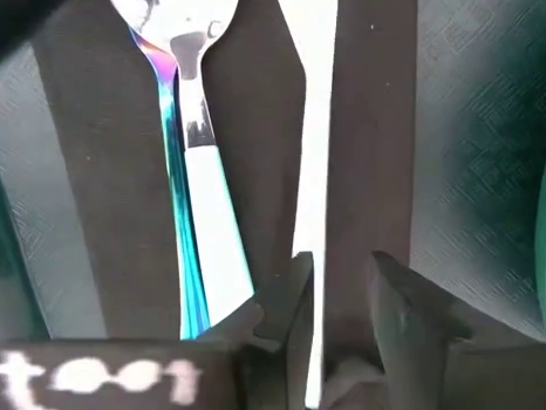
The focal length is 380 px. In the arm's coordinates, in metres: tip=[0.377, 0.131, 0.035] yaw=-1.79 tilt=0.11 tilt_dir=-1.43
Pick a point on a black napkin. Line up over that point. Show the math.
Black napkin: at (250, 117)
Going straight down, the gripper lands at: (327, 222)
Gap right in the picture ≈ -0.027 m
Gap up in the picture ≈ 0.040 m
Picture right, in the arm's axes = (cos(yaw), sin(yaw)) = (cos(-1.79), sin(-1.79)) = (-0.217, -0.976)
Picture up, in the arm's axes = (-sin(yaw), cos(yaw)) = (0.976, -0.217)
Move = gap right × picture right + gap up × picture up = -0.027 × (-0.217, -0.976) + 0.040 × (0.976, -0.217) = (0.045, 0.018) m
Goal = tip + move = (0.377, 0.131) + (0.045, 0.018) = (0.422, 0.149) m
Length of the move = √(0.045² + 0.018²) = 0.048 m
Lined up to begin with (within 0.02 m)? 0.048 ≥ 0.02, so no
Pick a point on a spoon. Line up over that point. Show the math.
Spoon: at (184, 94)
Going straight down, the gripper lands at: (327, 222)
Gap right in the picture ≈ -0.049 m
Gap up in the picture ≈ 0.049 m
Picture right, in the arm's axes = (cos(yaw), sin(yaw)) = (cos(-1.79), sin(-1.79)) = (-0.217, -0.976)
Picture up, in the arm's axes = (-sin(yaw), cos(yaw)) = (0.976, -0.217)
Move = gap right × picture right + gap up × picture up = -0.049 × (-0.217, -0.976) + 0.049 × (0.976, -0.217) = (0.058, 0.037) m
Goal = tip + move = (0.377, 0.131) + (0.058, 0.037) = (0.435, 0.168) m
Length of the move = √(0.058² + 0.037²) = 0.069 m
Lined up to begin with (within 0.02 m)? 0.069 ≥ 0.02, so no
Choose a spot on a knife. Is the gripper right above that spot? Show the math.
Knife: at (316, 128)
Going straight down, the gripper lands at: (327, 222)
Gap right in the picture ≈ -0.004 m
Gap up in the picture ≈ 0.036 m
Picture right, in the arm's axes = (cos(yaw), sin(yaw)) = (cos(-1.79), sin(-1.79)) = (-0.217, -0.976)
Picture up, in the arm's axes = (-sin(yaw), cos(yaw)) = (0.976, -0.217)
Move = gap right × picture right + gap up × picture up = -0.004 × (-0.217, -0.976) + 0.036 × (0.976, -0.217) = (0.036, -0.004) m
Goal = tip + move = (0.377, 0.131) + (0.036, -0.004) = (0.413, 0.127) m
Length of the move = √(0.036² + (-0.004)²) = 0.036 m
Lined up (within 0.02 m)? 0.036 ≥ 0.02, so no
